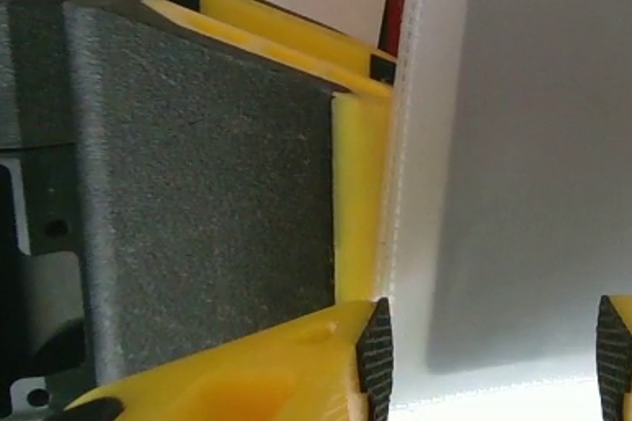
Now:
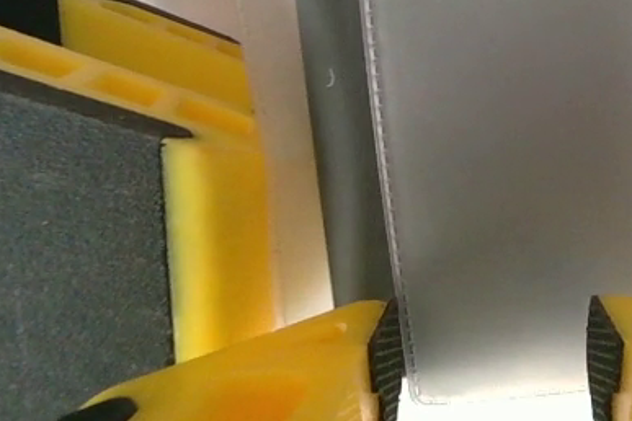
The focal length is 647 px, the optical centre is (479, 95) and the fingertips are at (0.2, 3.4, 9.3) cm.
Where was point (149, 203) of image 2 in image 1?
[320, 147]
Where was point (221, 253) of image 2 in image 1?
[372, 193]
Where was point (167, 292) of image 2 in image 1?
[330, 225]
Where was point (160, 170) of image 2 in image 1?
[330, 119]
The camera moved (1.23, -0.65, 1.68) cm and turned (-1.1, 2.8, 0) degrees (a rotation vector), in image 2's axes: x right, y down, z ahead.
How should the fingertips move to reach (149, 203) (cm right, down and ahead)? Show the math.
In image 1: (320, 147)
Lens distortion: small
With the camera's turn undone = (320, 147) rotated by (1.1, -2.8, 0) degrees = (286, 135)
Shift in x = 286 - 149 = 137 px
Pixels from centre = 286 - 479 = -193 px
Depth = (focal length * move right - pixels from centre * move ahead) / shift = (647 * 1.23 - (-193) * 1.68) / 137 = (795.81 - (-324.24)) / 137 = 1120.05 / 137 = 8.2 cm
Right of the camera = (x - centre x) * depth / focal length = (149 - 479) * 8.2 / 647 = -4.2 cm
Down from the camera = (y - centre y) * depth / focal length = (203 - 95) * 8.2 / 647 = 1.4 cm
From the fingertips = (right, down, depth) - fingertips = (-4.2, 1.4, 8.2) - (0.2, 3.4, 9.3) = (-4.4, -2.0, -1.1) cm
If I closed now, would that point be between the fingertips? no
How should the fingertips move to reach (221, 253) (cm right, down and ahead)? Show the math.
In image 1: (372, 193)
Lens distortion: small
With the camera's turn undone = (372, 193) rotated by (1.1, -2.8, 0) degrees = (340, 181)
Shift in x = 340 - 221 = 119 px
Pixels from centre = 340 - 479 = -139 px
Depth = (focal length * move right - pixels from centre * move ahead) / shift = (647 * 1.23 - (-139) * 1.68) / 119 = (795.81 - (-233.52)) / 119 = 1029.33 / 119 = 8.6 cm
Right of the camera = (x - centre x) * depth / focal length = (221 - 479) * 8.6 / 647 = -3.4 cm
Down from the camera = (y - centre y) * depth / focal length = (253 - 95) * 8.6 / 647 = 2.1 cm
From the fingertips = (right, down, depth) - fingertips = (-3.4, 2.1, 8.6) - (0.2, 3.4, 9.3) = (-3.6, -1.3, -0.7) cm
If I closed now, would that point be between the fingertips? maybe
